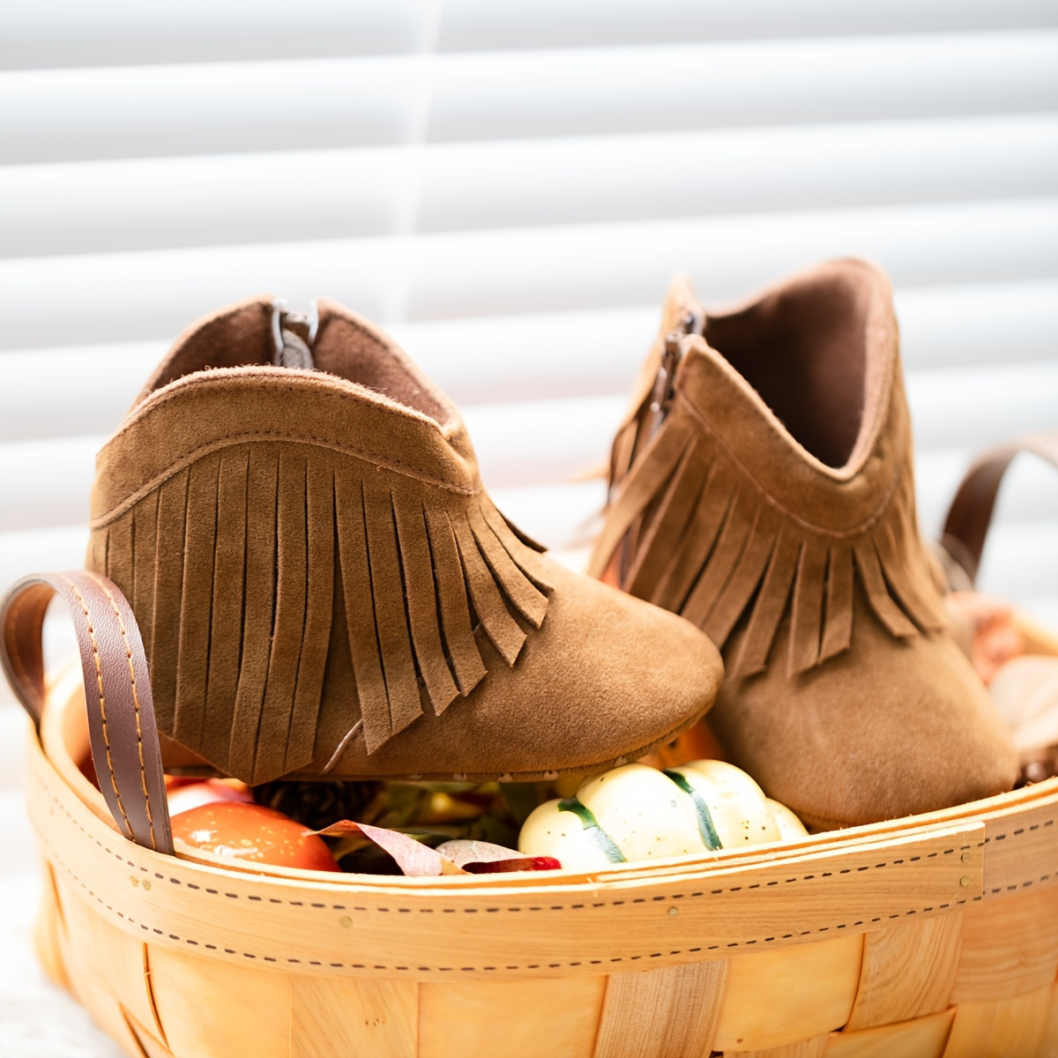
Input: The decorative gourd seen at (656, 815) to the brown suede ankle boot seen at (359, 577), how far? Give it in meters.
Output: Looks like 0.074 m.
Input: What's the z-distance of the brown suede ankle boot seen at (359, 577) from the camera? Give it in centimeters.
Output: It's 31.6 cm away.
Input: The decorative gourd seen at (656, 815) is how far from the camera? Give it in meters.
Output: 0.321 m, roughly.
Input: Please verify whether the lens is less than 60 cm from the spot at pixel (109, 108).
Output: Yes.
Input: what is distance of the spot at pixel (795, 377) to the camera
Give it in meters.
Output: 0.398 m or so.
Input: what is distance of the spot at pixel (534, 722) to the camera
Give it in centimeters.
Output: That's 32.3 cm.
